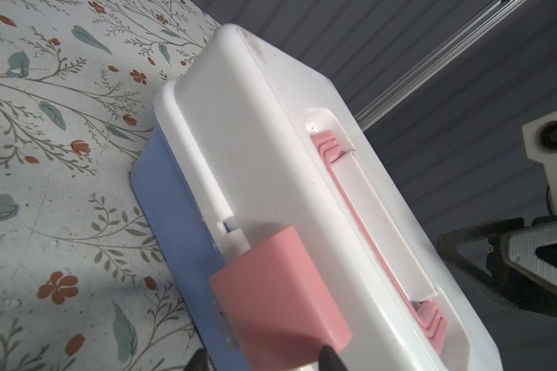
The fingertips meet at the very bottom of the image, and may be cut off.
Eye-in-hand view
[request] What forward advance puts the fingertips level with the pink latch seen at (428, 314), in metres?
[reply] The pink latch seen at (428, 314) is 0.041 metres ahead.
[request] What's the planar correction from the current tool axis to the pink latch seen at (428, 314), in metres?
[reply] To line the gripper up with the pink latch seen at (428, 314) in its own frame, it should move 0.091 metres to the right and 0.021 metres down.
